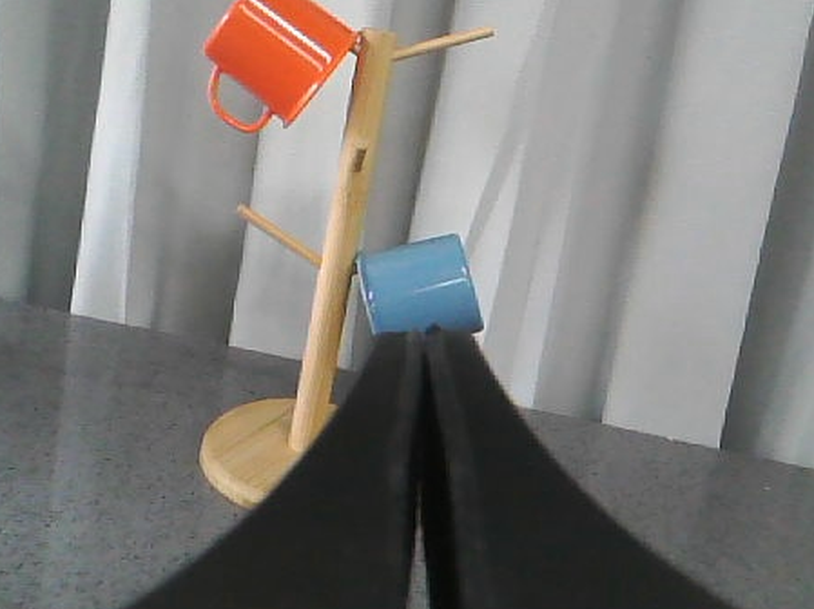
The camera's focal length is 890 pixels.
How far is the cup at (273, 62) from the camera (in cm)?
51.0
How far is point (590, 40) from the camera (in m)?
0.67
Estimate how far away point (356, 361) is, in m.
0.75
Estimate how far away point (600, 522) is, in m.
0.07
